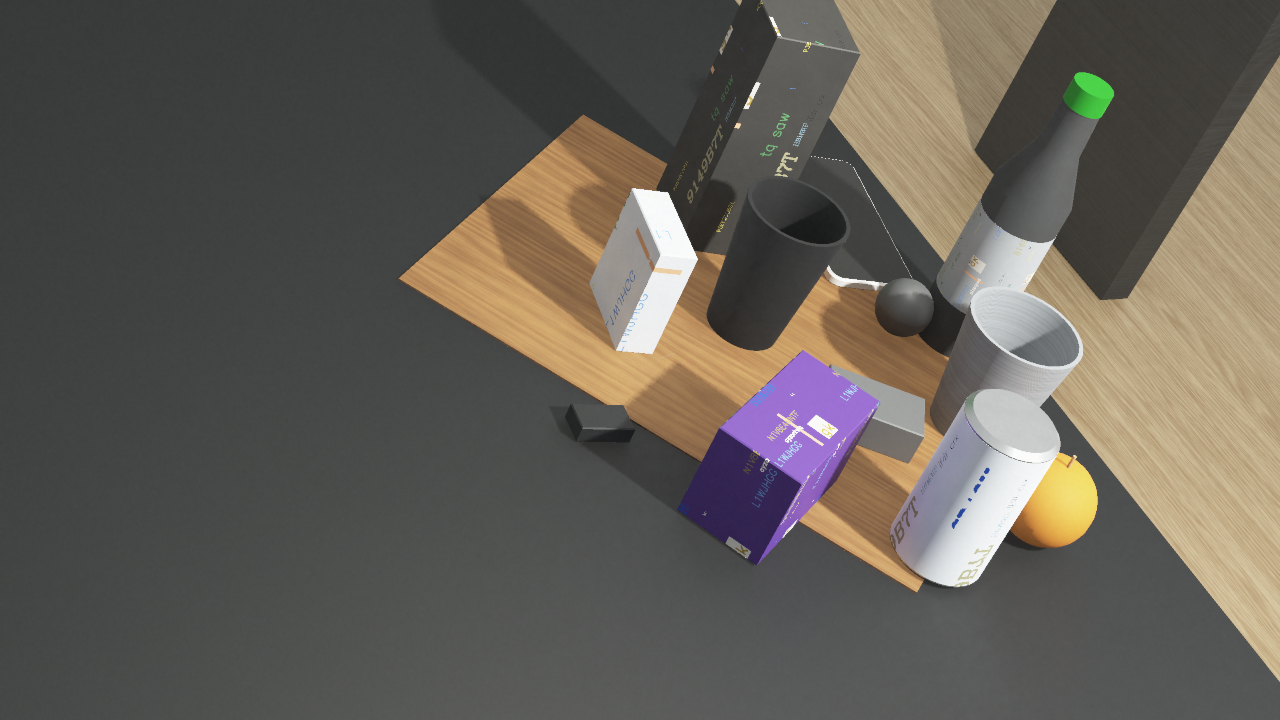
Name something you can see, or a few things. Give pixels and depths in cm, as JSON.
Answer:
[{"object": "can", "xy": [974, 487], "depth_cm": 148.7}]

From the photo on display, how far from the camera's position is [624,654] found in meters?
1.389

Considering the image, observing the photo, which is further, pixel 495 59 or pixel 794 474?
pixel 495 59

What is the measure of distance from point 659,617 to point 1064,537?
0.315 metres

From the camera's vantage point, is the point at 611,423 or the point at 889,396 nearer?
the point at 611,423

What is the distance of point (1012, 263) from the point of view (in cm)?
169.1

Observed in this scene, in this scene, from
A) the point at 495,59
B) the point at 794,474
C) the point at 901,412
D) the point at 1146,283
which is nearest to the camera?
the point at 794,474

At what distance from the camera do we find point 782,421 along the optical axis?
4.877 ft

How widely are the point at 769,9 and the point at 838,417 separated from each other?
0.308 meters

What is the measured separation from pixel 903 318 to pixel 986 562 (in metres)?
0.241

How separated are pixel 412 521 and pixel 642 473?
0.580 ft

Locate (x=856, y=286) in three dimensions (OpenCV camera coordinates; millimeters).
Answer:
(160, -54, 1766)

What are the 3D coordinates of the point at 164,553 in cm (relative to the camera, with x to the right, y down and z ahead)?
(-26.3, 10.7, 131.8)

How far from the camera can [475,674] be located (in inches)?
52.53

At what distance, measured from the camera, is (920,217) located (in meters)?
3.152

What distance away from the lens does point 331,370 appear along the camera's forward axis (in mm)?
1486

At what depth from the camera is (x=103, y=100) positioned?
161.2 cm

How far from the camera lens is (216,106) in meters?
1.654
